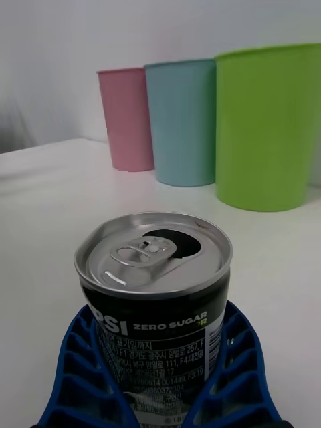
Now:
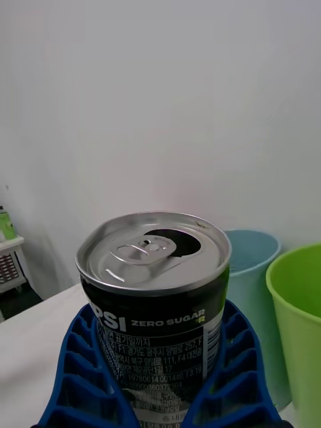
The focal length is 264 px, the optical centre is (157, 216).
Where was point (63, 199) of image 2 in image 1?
[43, 62]
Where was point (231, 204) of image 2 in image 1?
[202, 41]
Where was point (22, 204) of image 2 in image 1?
out of view
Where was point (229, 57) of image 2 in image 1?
out of view
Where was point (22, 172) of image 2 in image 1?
out of view
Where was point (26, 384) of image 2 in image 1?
[12, 179]
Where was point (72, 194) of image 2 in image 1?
[53, 53]
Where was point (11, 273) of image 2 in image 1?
out of view
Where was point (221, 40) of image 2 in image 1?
out of view
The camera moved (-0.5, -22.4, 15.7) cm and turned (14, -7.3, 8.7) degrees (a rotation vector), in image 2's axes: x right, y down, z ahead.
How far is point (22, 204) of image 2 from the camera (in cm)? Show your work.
Same point in image 1: out of view, so can't triangulate
Estimated depth ~ 181.3 cm
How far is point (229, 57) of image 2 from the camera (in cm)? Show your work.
Same point in image 1: out of view, so can't triangulate
Estimated depth ~ 37.1 cm
